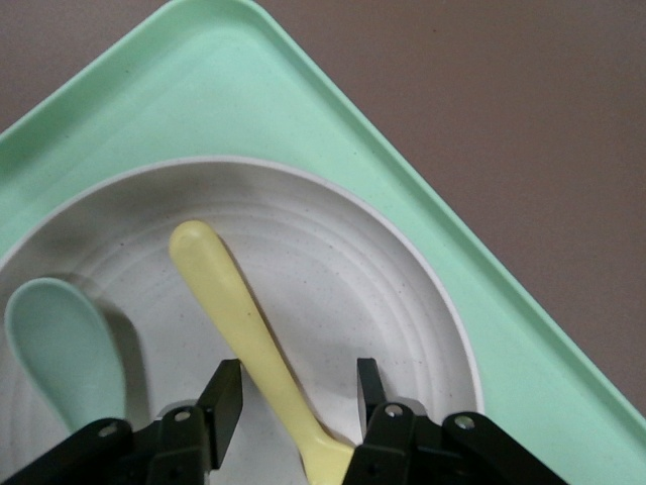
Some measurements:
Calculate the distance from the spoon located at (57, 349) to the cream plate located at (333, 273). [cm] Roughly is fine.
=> About 12 cm, straight-line.
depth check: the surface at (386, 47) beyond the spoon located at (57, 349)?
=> yes
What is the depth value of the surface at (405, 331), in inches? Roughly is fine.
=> Depth: 6 in.
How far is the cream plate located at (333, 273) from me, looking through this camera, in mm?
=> Looks like 168 mm.
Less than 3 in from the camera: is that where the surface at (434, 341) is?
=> no
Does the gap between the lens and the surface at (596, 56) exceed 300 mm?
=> no
